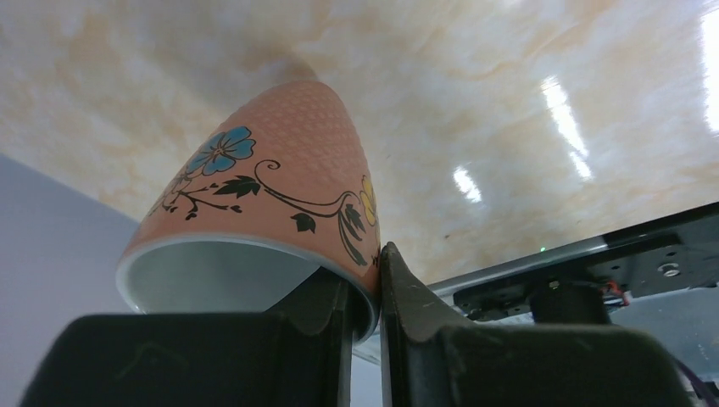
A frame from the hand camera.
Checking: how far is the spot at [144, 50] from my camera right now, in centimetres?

Around 18.2 centimeters

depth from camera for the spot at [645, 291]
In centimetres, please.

Around 34.5 centimeters

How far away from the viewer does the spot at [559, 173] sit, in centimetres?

Around 24.1 centimeters

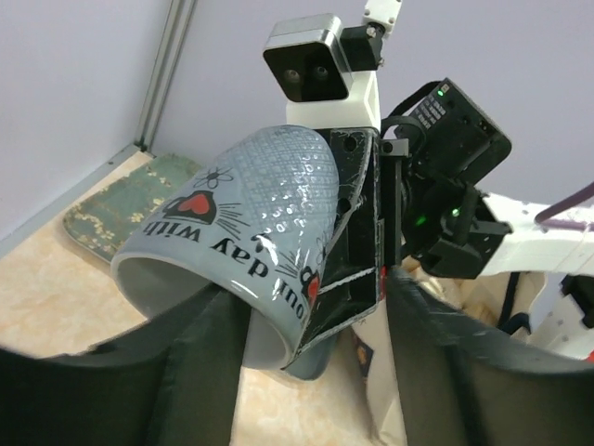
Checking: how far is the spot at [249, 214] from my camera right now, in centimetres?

Around 13.2 centimeters

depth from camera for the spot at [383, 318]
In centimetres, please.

Around 54.2 centimeters

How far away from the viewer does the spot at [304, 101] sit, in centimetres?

Around 23.7 centimeters

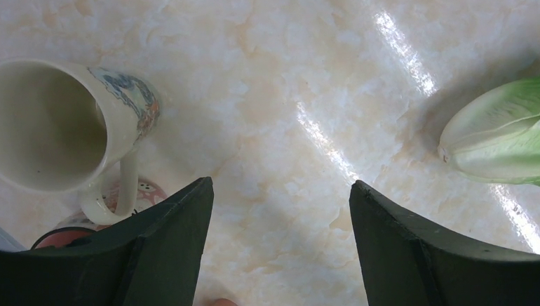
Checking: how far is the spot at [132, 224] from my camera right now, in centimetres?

Around 8.9 centimeters

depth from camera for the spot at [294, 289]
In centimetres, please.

Around 39.7 centimeters

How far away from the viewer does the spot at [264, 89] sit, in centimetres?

Around 33.1 centimeters

